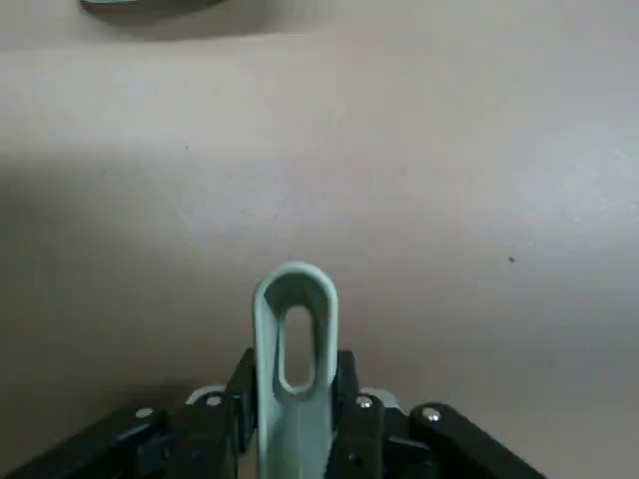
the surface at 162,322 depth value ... 0.23 meters
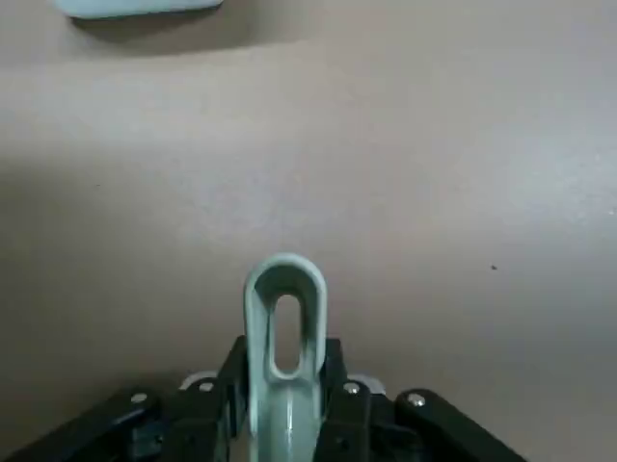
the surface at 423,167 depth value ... 0.27 meters
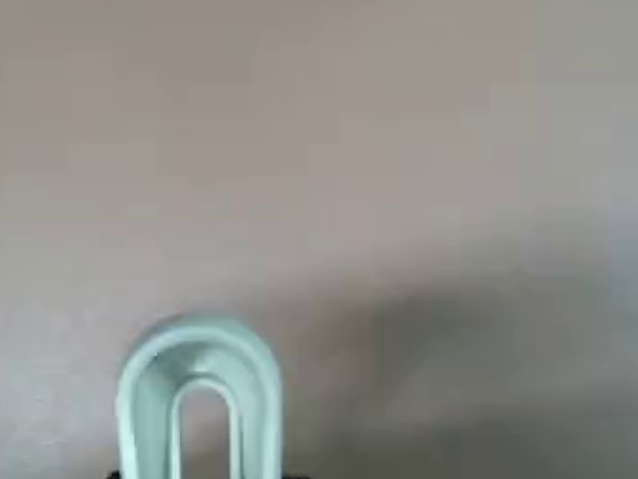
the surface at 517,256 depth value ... 0.27 meters
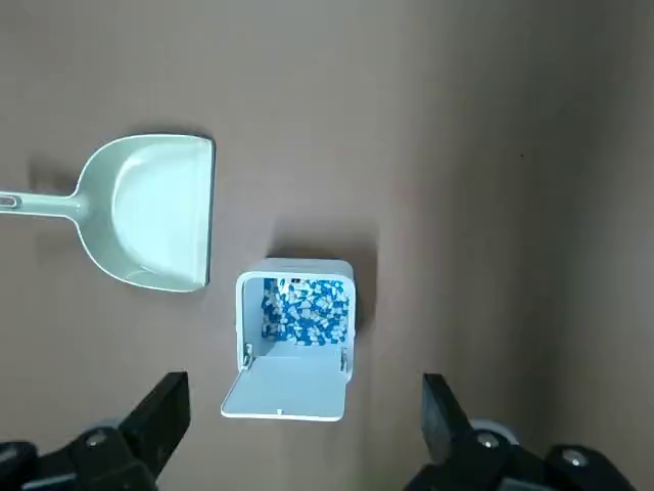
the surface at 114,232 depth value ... 0.62 meters
